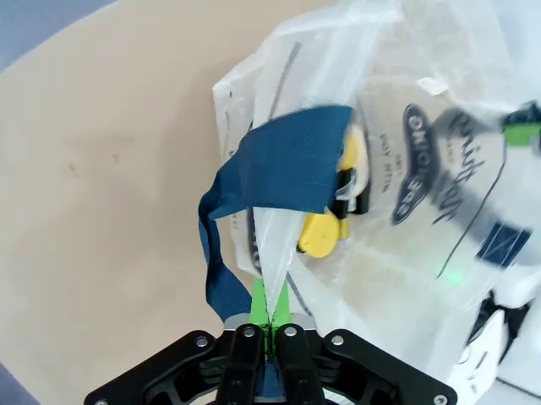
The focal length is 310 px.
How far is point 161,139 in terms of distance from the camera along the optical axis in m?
0.35

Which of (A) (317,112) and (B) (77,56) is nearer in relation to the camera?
(A) (317,112)

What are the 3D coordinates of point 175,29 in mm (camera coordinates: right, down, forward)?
(-117, -220, 322)

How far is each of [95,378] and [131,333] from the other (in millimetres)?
120

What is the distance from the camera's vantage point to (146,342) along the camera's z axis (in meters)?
0.39

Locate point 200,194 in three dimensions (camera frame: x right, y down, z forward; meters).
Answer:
(-0.086, -0.015, 0.375)

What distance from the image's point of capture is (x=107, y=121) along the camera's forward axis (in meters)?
0.32

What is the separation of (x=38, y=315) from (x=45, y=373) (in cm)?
11.8

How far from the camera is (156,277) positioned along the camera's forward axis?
0.38m

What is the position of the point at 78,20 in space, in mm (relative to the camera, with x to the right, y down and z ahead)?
(-244, -237, 281)

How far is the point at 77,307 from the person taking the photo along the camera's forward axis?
0.35m

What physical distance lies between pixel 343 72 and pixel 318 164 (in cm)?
3.7

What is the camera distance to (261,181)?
113 millimetres

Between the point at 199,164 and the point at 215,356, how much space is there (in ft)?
0.98

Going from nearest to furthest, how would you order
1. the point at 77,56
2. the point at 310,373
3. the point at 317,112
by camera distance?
the point at 310,373 → the point at 317,112 → the point at 77,56

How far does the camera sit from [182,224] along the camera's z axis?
375 mm

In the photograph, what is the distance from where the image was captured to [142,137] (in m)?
0.34

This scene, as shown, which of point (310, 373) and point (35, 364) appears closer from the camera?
point (310, 373)

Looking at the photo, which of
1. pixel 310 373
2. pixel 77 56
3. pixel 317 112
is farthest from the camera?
pixel 77 56

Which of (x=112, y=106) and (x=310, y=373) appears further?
(x=112, y=106)

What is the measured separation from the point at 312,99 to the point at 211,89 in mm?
280

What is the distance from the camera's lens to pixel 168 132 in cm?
34.8

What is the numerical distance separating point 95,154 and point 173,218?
12.8cm
